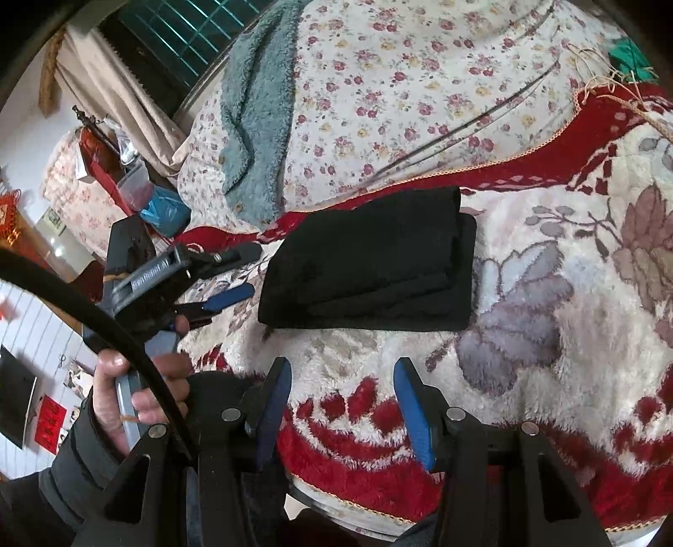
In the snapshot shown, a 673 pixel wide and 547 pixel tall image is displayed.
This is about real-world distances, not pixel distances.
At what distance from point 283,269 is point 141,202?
3.790 feet

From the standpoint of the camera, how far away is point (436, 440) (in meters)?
0.069

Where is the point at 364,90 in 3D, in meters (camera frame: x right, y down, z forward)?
(0.054, -0.444, 0.421)

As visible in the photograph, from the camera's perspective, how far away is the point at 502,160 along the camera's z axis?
13.68 inches

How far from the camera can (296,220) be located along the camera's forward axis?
61.2 centimetres

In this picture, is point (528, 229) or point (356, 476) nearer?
point (356, 476)

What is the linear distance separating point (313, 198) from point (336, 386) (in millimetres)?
496

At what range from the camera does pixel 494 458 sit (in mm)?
61

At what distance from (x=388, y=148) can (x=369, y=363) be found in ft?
1.392

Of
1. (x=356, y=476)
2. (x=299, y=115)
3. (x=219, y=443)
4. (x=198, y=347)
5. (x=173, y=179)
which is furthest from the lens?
(x=173, y=179)

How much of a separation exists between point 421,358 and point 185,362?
0.195 m

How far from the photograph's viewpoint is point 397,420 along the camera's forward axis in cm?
17.5

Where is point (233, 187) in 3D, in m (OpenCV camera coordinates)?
(-0.331, -0.350, 0.714)

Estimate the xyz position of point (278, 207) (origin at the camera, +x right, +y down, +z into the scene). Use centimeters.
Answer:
(-16.0, -24.2, 65.1)

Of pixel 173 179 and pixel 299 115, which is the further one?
pixel 173 179

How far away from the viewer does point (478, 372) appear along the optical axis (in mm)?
164

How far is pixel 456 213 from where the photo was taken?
194mm

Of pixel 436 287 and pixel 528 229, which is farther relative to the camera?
pixel 528 229

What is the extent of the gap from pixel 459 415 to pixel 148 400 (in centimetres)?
20.8

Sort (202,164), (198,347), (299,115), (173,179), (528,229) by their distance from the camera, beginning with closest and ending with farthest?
(528,229) < (198,347) < (299,115) < (202,164) < (173,179)

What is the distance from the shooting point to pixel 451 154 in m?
0.392

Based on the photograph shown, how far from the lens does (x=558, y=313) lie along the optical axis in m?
0.147

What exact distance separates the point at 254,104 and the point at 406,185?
1.579 feet
